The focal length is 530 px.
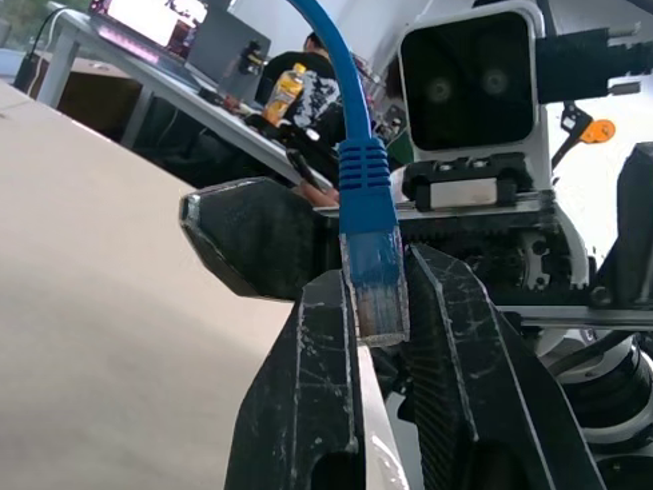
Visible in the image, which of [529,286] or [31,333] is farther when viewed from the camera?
[31,333]

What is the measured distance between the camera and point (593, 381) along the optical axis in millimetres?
264

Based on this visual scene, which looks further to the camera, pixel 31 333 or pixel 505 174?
pixel 31 333

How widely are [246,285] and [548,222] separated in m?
0.082

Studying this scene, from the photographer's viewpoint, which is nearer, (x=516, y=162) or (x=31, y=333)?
(x=516, y=162)

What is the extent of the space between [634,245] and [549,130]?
6.2 cm

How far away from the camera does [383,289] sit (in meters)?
0.091

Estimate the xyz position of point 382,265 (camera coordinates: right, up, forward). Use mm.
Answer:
(10, -4, 92)

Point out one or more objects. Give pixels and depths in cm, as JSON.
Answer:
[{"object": "plug", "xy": [379, 305], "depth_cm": 9.1}]

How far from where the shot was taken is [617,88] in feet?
0.515

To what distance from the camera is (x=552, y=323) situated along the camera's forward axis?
13.4 cm

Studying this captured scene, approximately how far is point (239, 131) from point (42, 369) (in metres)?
1.035

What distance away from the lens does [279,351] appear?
72mm

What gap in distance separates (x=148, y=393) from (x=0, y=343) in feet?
0.237

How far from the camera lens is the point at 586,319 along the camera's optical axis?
127 mm

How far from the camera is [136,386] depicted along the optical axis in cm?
26.7

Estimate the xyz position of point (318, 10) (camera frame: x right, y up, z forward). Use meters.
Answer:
(-0.002, 0.057, 0.128)

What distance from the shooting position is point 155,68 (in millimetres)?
1231
